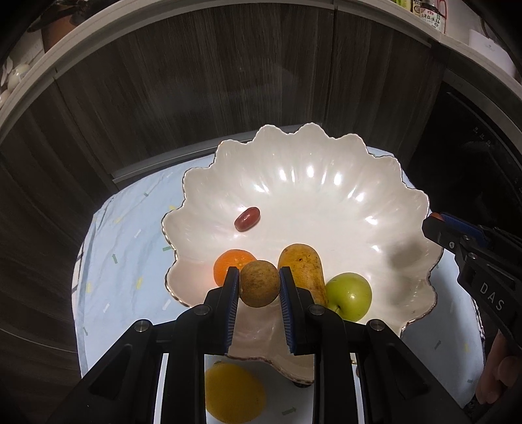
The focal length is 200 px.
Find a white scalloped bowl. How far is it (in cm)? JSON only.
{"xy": [319, 192], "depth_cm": 26.0}
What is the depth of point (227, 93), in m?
0.350
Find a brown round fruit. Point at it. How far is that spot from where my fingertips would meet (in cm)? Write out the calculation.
Where the fingertips would meet: pixel (258, 274), depth ≈ 13.1 cm
Brown round fruit: pixel (260, 283), depth ≈ 10.4 cm
Forward = object depth - fingertip depth = 10.4 - 13.1 = -2.7 cm
Right of the fingertips ≈ 0.1 cm
Down from the fingertips ≈ -0.2 cm
Total distance = √(forward² + right² + down²) = √((-2.7)² + 0.1² + (-0.2)²) = 2.7 cm
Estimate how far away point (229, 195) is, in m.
0.242
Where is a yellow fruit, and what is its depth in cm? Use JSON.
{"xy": [236, 387], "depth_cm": 11.5}
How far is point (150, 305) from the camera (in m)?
0.193
